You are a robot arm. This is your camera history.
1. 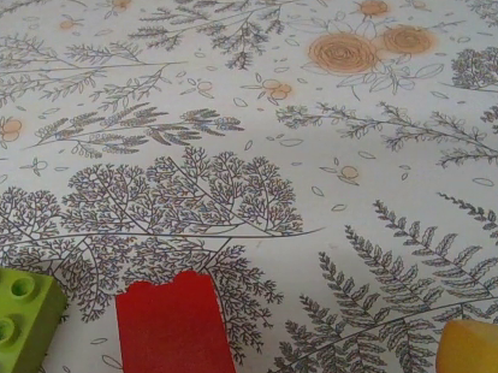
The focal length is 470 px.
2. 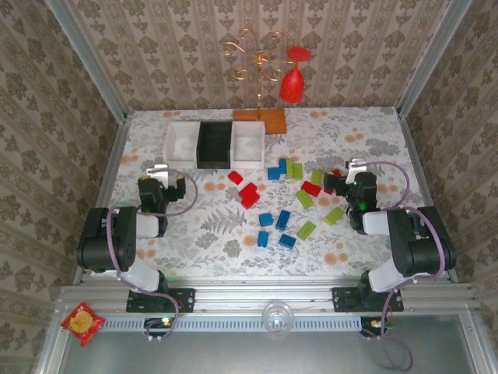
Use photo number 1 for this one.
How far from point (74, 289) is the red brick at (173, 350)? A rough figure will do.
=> ~7 cm
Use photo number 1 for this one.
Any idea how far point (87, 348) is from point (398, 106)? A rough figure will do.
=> ~19 cm
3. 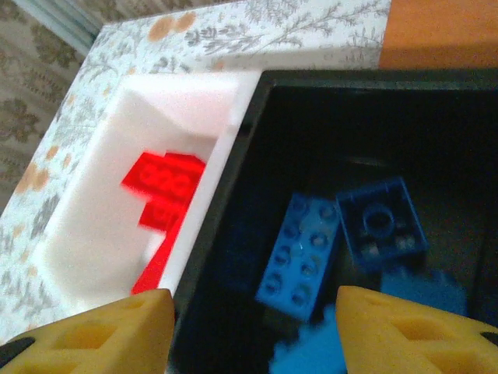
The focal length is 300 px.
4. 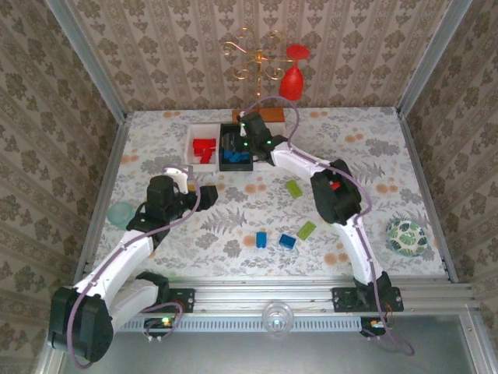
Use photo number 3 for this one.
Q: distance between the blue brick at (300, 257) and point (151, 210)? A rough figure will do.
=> ~12 cm
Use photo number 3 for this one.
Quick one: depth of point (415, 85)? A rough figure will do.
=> ~12 cm
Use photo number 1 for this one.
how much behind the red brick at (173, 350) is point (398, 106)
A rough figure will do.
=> ~12 cm
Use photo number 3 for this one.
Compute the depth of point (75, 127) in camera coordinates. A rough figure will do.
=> ~39 cm
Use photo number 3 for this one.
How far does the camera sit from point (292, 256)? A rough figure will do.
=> ~17 cm
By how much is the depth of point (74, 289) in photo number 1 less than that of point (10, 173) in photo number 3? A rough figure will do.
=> 28 cm
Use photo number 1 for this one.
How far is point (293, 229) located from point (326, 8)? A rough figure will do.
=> ~18 cm
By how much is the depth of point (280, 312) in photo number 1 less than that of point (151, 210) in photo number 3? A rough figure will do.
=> 5 cm
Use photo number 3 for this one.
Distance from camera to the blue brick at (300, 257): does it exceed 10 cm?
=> yes
